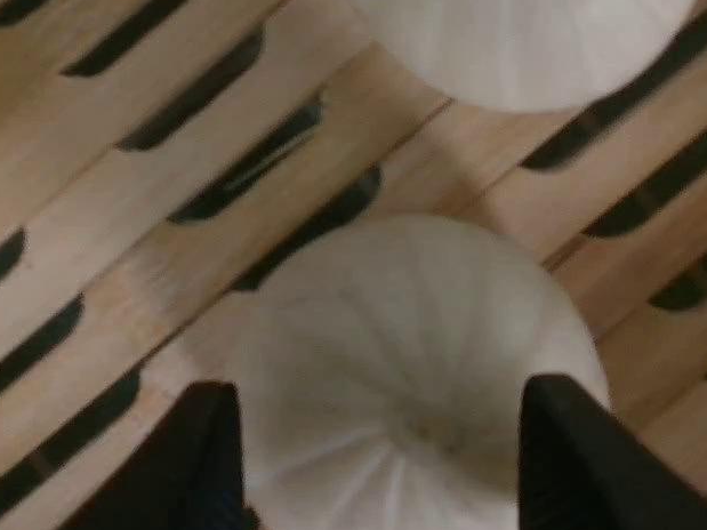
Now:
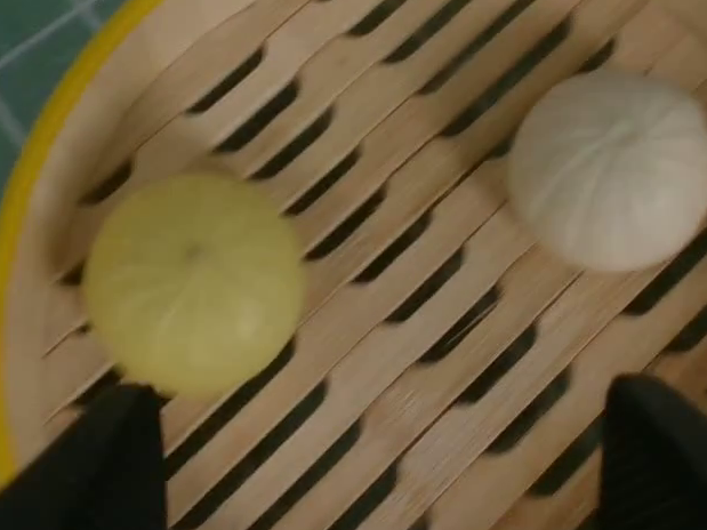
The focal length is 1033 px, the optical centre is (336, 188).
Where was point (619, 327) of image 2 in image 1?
[516, 186]
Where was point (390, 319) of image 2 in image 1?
[129, 142]
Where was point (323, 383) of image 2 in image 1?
[18, 236]
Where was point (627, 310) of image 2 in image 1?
[533, 159]
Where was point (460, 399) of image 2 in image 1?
[244, 278]
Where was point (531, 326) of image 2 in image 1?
[368, 173]
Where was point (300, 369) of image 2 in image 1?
out of view
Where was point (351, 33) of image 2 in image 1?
out of view
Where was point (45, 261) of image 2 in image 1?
out of view
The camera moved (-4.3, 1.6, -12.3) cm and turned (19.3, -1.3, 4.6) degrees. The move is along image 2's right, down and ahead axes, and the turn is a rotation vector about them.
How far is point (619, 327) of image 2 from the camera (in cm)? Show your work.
In image 1: (516, 186)
Lens distortion: small
Corrected for the turn = (516, 186) rotated by (-19.3, 1.3, -4.6) degrees = (565, 531)
Disparity in y = 531 - 327 = 204 px
Pixels from centre = 531 - 188 = 343 px
Depth = (focal length × move down - pixels from centre × move ahead) / disparity = (1033 × 1.6 - 343 × (-12.3)) / 204 = (1652.8 - (-4218.9)) / 204 = 5871.7 / 204 = 28.8 cm
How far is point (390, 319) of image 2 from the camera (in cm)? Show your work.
In image 1: (129, 142)
Lens distortion: small
Corrected for the turn = (129, 142) rotated by (-19.3, 1.3, -4.6) degrees = (156, 515)
Disparity in x = 156 - 390 = -234 px
Pixels from centre = 156 - 336 = -180 px
Depth = (focal length × move right - pixels from centre × move ahead) / disparity = (1033 × (-4.3) - (-180) × (-12.3)) / (-234) = (-4441.9 - 2214) / (-234) = -6655.9 / (-234) = 28.4 cm
